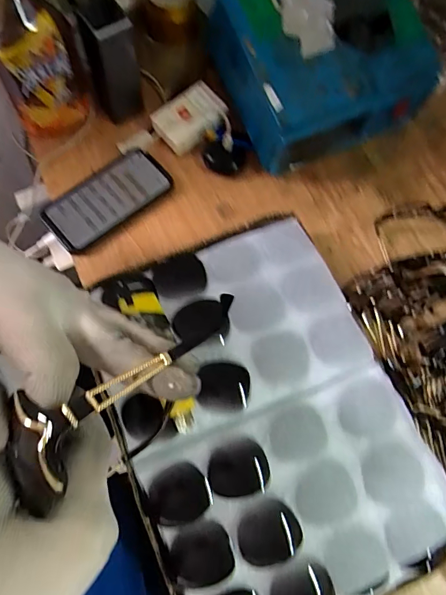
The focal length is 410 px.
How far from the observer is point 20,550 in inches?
6.92

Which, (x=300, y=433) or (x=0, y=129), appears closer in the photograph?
(x=300, y=433)

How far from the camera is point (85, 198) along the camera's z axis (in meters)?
0.529

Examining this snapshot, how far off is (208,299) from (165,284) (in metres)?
0.050

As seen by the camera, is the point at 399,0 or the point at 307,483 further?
the point at 399,0

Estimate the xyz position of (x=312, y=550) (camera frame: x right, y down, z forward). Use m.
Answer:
(0.081, 0.233, 0.350)

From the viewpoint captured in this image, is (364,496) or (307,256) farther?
(307,256)

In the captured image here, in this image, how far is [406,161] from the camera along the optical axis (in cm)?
58.9

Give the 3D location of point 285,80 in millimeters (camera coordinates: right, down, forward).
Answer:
(71, -242, 492)

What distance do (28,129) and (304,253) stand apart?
401mm

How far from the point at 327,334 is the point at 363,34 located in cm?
40.9

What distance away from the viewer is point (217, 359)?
0.410 meters

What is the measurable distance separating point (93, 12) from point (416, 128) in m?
0.431

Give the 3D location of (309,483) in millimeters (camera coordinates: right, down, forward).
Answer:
(81, 176, 366)

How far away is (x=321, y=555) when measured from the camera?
0.348m

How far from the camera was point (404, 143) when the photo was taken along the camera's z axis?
58.6 cm

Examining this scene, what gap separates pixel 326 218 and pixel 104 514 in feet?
1.495

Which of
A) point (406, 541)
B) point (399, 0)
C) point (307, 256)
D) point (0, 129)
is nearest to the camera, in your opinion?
point (406, 541)

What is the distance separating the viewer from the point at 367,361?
420 millimetres

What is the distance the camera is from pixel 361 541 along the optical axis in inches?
13.83

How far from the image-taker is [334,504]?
36.1 cm

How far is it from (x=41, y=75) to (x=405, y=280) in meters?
0.490

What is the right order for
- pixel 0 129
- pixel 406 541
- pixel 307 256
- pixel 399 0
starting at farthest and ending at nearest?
pixel 0 129
pixel 399 0
pixel 307 256
pixel 406 541
